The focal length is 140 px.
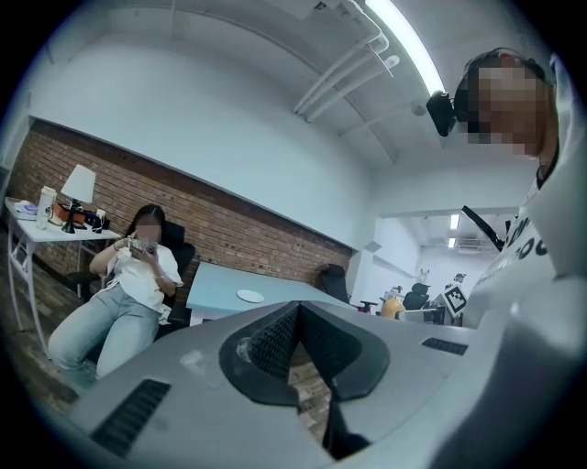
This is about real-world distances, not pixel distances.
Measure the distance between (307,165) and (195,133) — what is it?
122.8 cm

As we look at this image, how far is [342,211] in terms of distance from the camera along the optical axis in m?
1.928

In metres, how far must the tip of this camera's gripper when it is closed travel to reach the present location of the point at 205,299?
0.619

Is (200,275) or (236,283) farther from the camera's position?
(236,283)

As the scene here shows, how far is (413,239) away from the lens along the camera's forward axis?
4.239 m

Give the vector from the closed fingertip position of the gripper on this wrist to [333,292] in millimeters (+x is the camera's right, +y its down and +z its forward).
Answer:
(476, 711, 1574)

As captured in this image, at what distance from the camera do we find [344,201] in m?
1.951

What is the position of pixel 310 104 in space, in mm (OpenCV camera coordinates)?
(185, -1652, 1388)

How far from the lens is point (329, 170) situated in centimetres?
178.5

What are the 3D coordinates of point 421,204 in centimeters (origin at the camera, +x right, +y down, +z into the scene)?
(186.6, -43.4, 162.8)

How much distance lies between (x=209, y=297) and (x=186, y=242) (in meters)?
0.769

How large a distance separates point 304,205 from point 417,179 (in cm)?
194.1

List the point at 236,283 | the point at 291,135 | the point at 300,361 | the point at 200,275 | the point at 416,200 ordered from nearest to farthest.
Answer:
the point at 200,275 < the point at 236,283 < the point at 300,361 < the point at 291,135 < the point at 416,200

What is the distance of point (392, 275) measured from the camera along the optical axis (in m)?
3.457

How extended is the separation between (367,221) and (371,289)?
5.423 feet

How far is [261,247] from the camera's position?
1.433 metres

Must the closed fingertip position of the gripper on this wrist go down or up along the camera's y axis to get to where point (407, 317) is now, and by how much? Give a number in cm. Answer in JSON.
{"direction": "down", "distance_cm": 12.0}

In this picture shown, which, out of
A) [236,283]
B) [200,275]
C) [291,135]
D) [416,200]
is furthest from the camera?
[416,200]

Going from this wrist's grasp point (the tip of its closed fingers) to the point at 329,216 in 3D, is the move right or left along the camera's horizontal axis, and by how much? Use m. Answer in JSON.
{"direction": "right", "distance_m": 0.436}

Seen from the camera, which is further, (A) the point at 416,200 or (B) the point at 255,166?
(A) the point at 416,200

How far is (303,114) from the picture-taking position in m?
1.514

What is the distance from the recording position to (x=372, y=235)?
81.00 inches

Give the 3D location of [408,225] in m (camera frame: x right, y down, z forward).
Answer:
(3.748, -0.268, 3.879)

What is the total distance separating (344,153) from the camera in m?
1.968

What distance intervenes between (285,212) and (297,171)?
0.505m

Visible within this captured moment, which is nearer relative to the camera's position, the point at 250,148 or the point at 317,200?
the point at 250,148

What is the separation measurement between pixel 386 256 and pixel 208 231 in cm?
333.7
